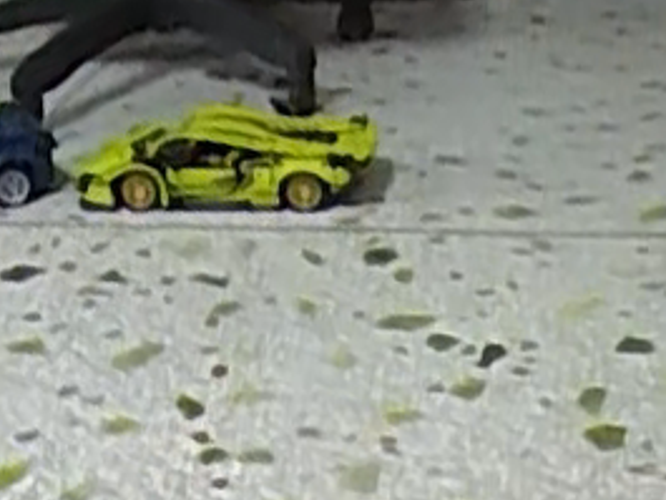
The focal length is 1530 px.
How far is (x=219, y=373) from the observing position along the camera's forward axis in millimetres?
1445

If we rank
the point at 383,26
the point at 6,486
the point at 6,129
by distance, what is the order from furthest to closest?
the point at 383,26
the point at 6,129
the point at 6,486

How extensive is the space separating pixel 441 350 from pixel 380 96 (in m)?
0.737

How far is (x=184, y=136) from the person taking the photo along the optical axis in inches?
72.43

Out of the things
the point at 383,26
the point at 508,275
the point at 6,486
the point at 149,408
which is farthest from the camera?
the point at 383,26

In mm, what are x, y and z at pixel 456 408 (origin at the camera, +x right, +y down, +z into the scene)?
(106, 136, 1319)

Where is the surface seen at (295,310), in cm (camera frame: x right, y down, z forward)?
(-3.8, 6.1, 153.0)

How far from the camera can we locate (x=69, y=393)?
139.2cm

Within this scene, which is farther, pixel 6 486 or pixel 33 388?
pixel 33 388

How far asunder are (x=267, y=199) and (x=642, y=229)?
1.423 ft

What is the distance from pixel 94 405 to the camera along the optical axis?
1.372 meters

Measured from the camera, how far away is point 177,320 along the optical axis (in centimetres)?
152.8

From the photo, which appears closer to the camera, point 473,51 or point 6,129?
point 6,129

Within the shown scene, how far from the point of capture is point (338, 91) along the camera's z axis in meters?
2.148

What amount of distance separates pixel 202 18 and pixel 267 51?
21.2cm

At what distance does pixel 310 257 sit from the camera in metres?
1.666

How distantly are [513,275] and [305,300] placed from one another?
0.213m

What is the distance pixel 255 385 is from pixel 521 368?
0.246 metres

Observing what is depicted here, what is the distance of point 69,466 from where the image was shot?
1.287 m

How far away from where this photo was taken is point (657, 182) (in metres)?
1.749

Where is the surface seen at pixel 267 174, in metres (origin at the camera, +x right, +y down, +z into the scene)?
(-0.077, -0.088, 1.788)

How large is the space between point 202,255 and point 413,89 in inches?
20.50

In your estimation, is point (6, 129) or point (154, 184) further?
point (6, 129)
